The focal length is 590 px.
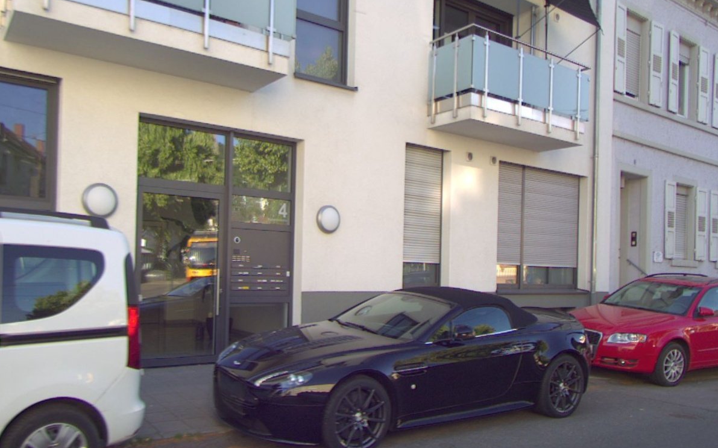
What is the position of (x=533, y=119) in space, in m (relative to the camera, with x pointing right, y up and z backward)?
(3.00, 1.72, -10.60)

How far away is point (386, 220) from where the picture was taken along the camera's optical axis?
9657mm

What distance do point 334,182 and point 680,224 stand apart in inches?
455

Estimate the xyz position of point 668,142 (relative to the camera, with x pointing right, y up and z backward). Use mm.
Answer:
(7752, 1945, -15589)

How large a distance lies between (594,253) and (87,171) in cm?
1066

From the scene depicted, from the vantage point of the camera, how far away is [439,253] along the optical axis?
10547 millimetres

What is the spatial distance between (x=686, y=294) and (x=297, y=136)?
613 centimetres

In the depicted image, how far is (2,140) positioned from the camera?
10.4m

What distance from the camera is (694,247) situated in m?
16.4

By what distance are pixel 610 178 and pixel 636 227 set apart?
70.7 inches

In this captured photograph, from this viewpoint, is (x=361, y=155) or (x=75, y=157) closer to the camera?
(x=75, y=157)

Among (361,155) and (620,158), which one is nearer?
(361,155)

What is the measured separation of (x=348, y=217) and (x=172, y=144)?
4586 mm

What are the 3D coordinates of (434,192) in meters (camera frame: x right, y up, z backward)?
(1.32, 0.52, -10.66)

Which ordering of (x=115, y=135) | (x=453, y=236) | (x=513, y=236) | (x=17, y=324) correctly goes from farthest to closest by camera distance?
(x=513, y=236), (x=453, y=236), (x=115, y=135), (x=17, y=324)

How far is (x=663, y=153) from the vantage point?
1559 centimetres

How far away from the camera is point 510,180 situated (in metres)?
12.0

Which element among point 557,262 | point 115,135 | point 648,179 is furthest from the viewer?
point 648,179

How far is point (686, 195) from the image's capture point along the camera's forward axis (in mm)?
16394

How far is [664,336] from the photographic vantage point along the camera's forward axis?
848cm

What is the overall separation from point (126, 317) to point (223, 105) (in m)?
4.49

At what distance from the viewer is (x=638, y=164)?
1477cm
